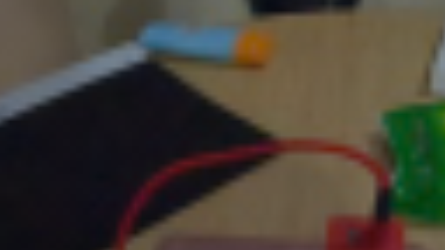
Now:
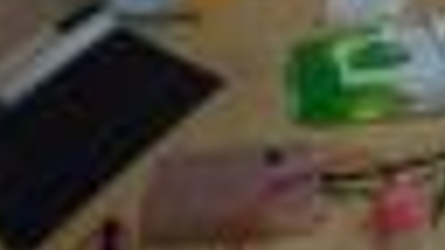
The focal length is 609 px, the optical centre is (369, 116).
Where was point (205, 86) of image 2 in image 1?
[256, 151]
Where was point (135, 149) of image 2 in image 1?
[137, 219]
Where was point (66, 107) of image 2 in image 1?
[53, 147]
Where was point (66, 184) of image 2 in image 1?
out of view
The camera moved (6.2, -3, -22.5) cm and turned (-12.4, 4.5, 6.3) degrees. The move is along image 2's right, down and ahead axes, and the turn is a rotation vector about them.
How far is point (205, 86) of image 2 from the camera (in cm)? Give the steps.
Match in image 1: (256, 151)
Lens distortion: small
With the camera's turn undone = (256, 151) rotated by (12.4, -4.5, -6.3) degrees = (202, 33)
Shift in y = 33 - 86 = -53 px
Pixels from centre = 33 - 116 = -83 px
Depth = (focal length · move down - pixels from centre · move ahead) / shift = (609 · (-3) - (-83) · (-22.5)) / (-53) = (-1827 - 1867.5) / (-53) = -3694.5 / (-53) = 69.7 cm
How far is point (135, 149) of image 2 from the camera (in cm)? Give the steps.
Match in image 1: (137, 219)
Lens distortion: too large to triangulate
Depth ≈ 61.8 cm
